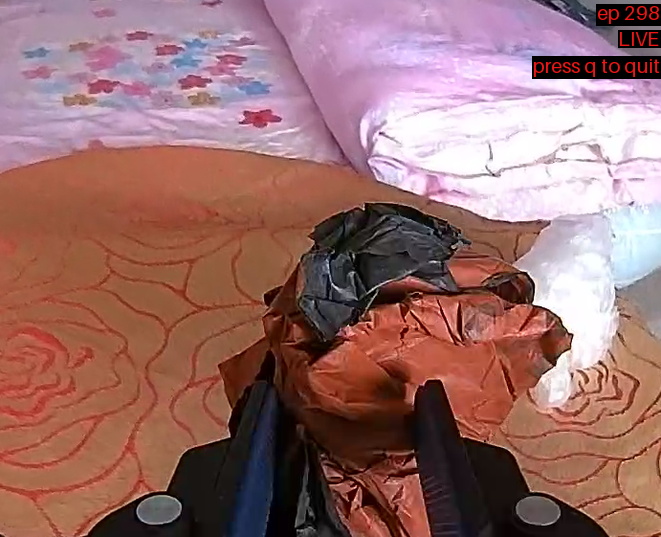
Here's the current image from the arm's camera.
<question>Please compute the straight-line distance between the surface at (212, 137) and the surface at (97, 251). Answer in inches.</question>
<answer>17.4</answer>
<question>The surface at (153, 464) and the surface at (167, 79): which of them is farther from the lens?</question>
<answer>surface at (167, 79)</answer>
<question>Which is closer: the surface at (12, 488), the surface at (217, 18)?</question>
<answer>surface at (12, 488)</answer>
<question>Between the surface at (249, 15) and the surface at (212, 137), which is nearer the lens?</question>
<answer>surface at (212, 137)</answer>
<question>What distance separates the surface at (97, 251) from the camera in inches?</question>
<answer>13.2</answer>
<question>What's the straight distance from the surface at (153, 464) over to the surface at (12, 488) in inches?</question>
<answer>2.5</answer>
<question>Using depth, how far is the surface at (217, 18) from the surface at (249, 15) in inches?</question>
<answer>2.9</answer>
